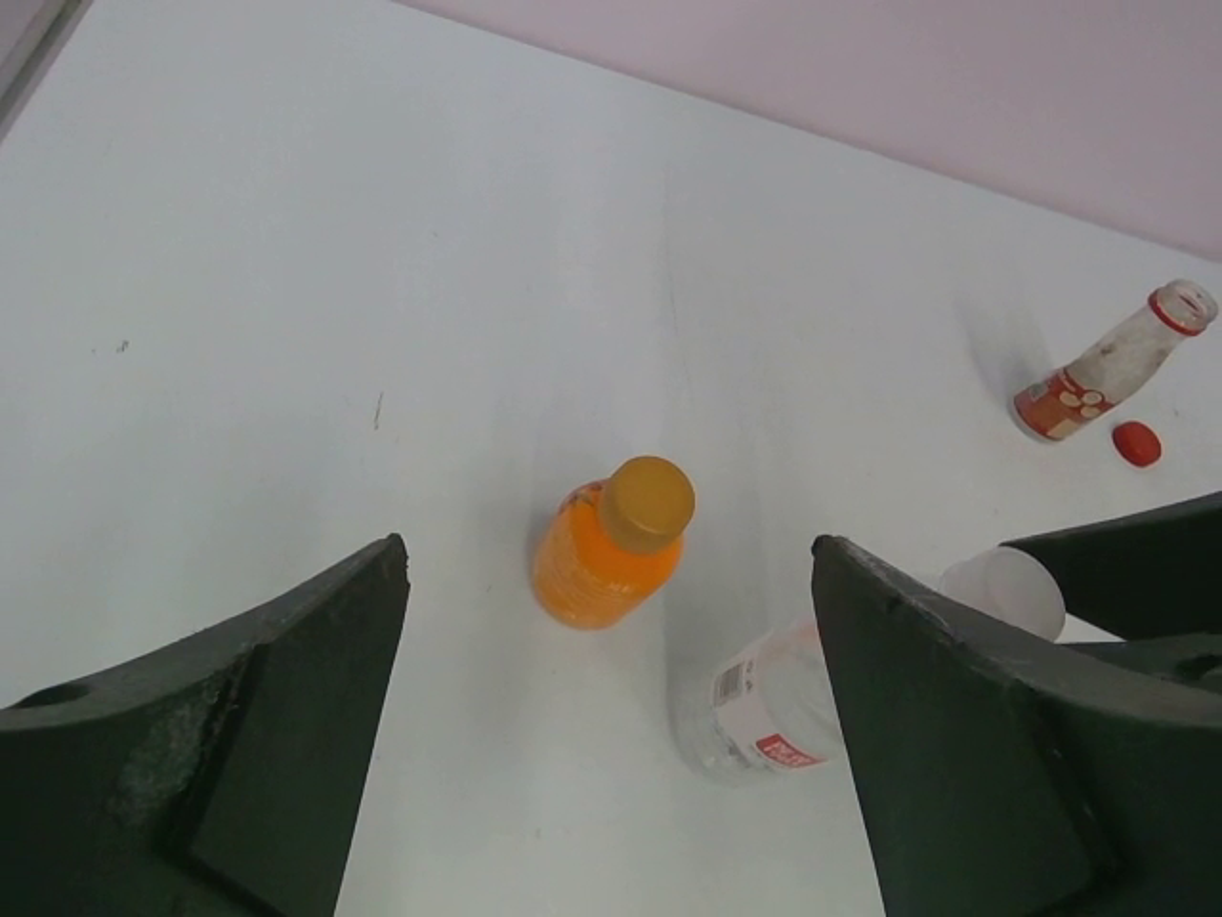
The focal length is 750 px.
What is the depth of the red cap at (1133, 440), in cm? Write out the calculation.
True size ≈ 4.1 cm
Opposite edges: (1118, 424), (1154, 461)
Apparent size = sqrt((1154 - 1118)^2 + (461 - 424)^2) = 52 px
Distance from the camera = focal length * true size / apparent size = 750 * 4.1 / 52 = 59.1 cm
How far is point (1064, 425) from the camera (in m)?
0.576
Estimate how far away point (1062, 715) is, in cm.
6.6
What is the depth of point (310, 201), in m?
0.482
